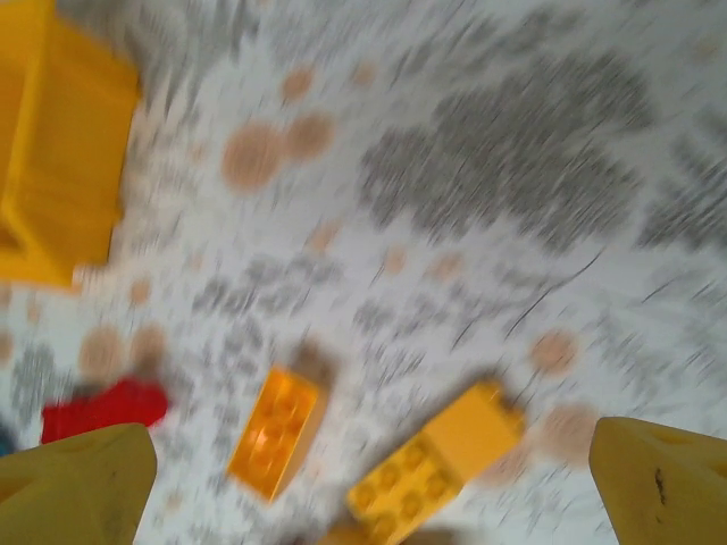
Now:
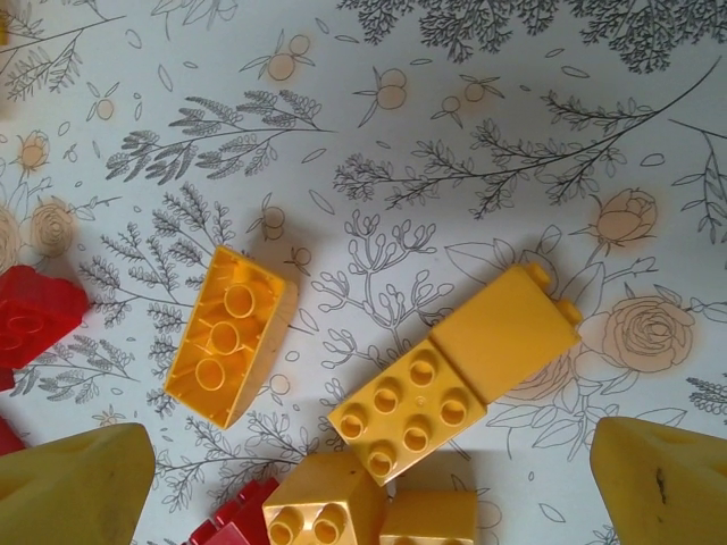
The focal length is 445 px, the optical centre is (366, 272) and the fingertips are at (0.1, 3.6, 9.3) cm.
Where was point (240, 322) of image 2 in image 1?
[285, 421]
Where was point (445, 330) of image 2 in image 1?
[430, 429]
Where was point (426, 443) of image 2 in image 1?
[416, 515]
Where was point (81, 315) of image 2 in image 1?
[163, 411]
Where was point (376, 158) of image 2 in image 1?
[383, 304]
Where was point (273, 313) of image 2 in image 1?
[309, 414]
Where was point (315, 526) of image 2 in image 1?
out of view
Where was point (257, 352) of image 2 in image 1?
[296, 443]
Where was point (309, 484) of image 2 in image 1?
out of view
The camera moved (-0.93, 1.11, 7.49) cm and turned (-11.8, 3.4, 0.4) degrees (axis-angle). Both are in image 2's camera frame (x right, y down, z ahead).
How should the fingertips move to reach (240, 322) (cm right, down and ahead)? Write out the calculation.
In image 1: (285, 421)
Lens distortion: small
Without the rotation = (285, 421) rotated by (11.8, -3.4, -0.4) degrees = (262, 326)
Shift in x = 262 - 240 = 22 px
Pixels from centre = 262 - 366 = -104 px
Depth = (focal length × move right - pixels from centre × move ahead) / shift = (445 × (-0.93) - (-104) × 7.49) / 22 = (-413.85 - (-778.96)) / 22 = 365.11 / 22 = 16.6 cm
Right of the camera = (x - centre x) × depth / focal length = (240 - 366) × 16.6 / 445 = -4.7 cm
Down from the camera = (y - centre y) × depth / focal length = (322 - 272) × 16.6 / 445 = 1.9 cm
From the fingertips = (right, down, depth) - fingertips = (-4.7, 1.9, 16.6) - (0.1, 3.6, 9.3) = (-4.8, -1.7, 7.3) cm
Is that point where the fingertips would close? no
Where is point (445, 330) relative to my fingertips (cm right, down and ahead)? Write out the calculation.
In image 1: (430, 429)
Lens distortion: small
Without the rotation = (430, 429) rotated by (11.8, -3.4, -0.4) degrees = (401, 331)
Shift in x = 401 - 445 = -44 px
Pixels from centre = 401 - 366 = 35 px
Depth = (focal length × move right - pixels from centre × move ahead) / shift = (445 × (-0.93) - 35 × 7.49) / (-44) = (-413.85 - 262.15) / (-44) = -676 / (-44) = 15.4 cm
Right of the camera = (x - centre x) × depth / focal length = (445 - 366) × 15.4 / 445 = 2.7 cm
Down from the camera = (y - centre y) × depth / focal length = (330 - 272) × 15.4 / 445 = 2.0 cm
From the fingertips = (right, down, depth) - fingertips = (2.7, 2.0, 15.4) - (0.1, 3.6, 9.3) = (2.6, -1.6, 6.1) cm
Is that point where the fingertips would close? no
